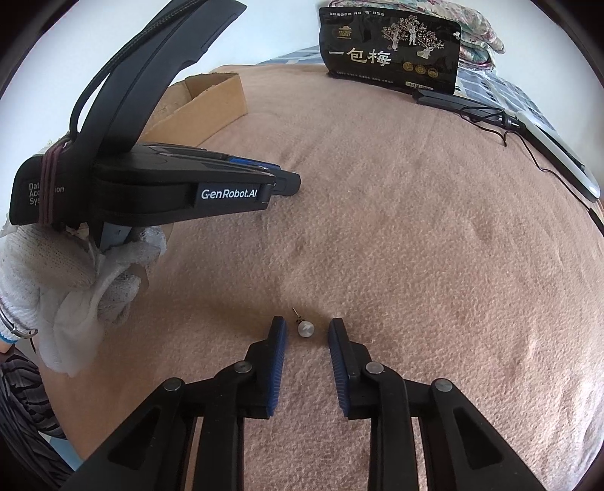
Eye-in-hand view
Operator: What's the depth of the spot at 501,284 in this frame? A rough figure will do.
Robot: about 119 millimeters
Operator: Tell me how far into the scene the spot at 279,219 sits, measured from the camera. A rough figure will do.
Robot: about 163 millimeters
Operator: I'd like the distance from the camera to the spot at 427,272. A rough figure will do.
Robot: about 131 millimeters
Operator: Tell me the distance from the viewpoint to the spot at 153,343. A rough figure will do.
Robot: about 128 millimeters
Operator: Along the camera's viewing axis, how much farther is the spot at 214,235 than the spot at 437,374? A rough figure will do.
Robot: about 62 millimeters
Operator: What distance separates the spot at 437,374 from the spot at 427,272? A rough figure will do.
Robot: about 63 millimeters
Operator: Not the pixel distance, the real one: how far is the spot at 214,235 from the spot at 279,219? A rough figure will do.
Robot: about 51 millimeters
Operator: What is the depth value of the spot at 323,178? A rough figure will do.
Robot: about 181 millimeters
